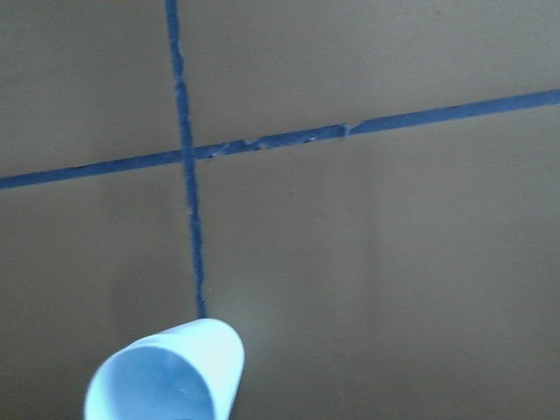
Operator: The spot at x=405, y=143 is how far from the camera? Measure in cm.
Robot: 30.1 cm.
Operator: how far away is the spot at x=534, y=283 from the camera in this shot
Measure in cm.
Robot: 28.6 cm.
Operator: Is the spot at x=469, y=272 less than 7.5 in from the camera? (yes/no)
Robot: No.
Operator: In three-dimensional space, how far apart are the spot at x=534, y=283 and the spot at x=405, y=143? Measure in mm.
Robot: 135 mm.
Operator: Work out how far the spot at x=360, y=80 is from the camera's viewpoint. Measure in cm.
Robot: 30.7 cm.
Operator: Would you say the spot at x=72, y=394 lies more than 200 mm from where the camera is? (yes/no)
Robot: Yes.
